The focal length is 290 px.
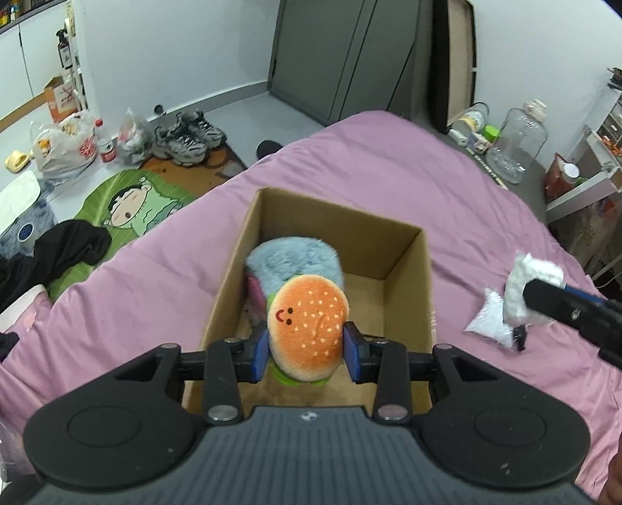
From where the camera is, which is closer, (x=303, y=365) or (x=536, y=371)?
(x=303, y=365)

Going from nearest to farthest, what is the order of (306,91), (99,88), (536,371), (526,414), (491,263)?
(526,414) < (536,371) < (491,263) < (99,88) < (306,91)

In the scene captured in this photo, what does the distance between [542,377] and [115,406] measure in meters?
0.441

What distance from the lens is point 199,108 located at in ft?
3.835

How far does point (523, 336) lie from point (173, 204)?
0.986 meters

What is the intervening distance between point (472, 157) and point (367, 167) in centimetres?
37.5

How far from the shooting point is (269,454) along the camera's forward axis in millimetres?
47

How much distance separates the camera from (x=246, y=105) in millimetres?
1316

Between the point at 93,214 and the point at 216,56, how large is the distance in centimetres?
86.9

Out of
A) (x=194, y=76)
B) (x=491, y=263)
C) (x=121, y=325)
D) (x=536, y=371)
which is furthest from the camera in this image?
(x=194, y=76)

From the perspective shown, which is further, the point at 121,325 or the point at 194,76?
the point at 194,76

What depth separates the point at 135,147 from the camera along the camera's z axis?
0.894m

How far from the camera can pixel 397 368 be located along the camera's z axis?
81 mm

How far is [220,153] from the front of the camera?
106.0 cm

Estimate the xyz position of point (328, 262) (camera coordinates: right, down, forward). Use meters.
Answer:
(0.017, 0.002, 0.241)

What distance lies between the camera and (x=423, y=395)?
17.1 centimetres

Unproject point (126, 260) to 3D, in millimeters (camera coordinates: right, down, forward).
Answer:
(-202, 1, 277)

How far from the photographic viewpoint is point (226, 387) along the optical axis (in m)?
0.070

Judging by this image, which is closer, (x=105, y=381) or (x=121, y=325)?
(x=105, y=381)

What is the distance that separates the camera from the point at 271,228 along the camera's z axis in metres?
0.276

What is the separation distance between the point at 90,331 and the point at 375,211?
0.370 meters

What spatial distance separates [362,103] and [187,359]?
128.8 centimetres

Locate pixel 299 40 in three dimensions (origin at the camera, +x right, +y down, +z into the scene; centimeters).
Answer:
(-4.2, -105.3, 110.0)
